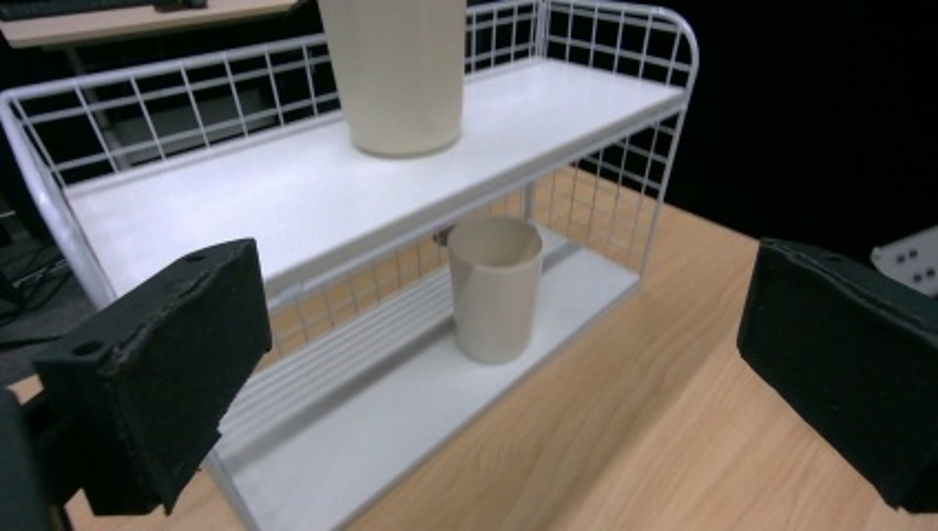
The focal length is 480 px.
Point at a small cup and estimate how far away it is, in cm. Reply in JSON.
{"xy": [494, 286], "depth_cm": 33.5}
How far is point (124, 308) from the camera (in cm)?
6.4
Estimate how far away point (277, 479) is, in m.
0.315
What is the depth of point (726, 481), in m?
0.329
